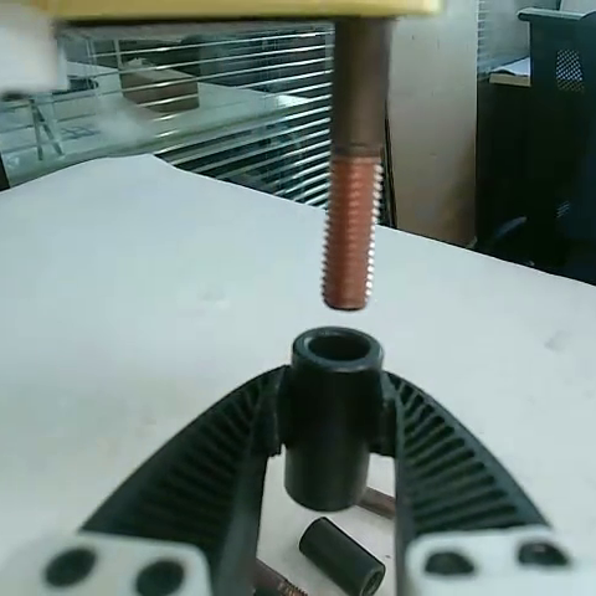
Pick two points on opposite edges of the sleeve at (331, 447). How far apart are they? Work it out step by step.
Real span: about 4.3 cm
Edges: (326, 512), (342, 328)
Span in pixels = sqrt((342 - 326)^2 + (512 - 328)^2) = 185 px
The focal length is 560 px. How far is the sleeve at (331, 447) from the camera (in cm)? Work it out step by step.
Depth = focal length * real span / span in pixels = 560 * 4.3 / 185 = 13.0 cm
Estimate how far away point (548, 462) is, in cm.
32.3
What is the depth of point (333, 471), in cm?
12.7
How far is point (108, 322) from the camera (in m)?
0.44
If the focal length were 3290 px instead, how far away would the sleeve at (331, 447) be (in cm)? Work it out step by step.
Depth = focal length * real span / span in pixels = 3290 * 4.3 / 185 = 76.5 cm
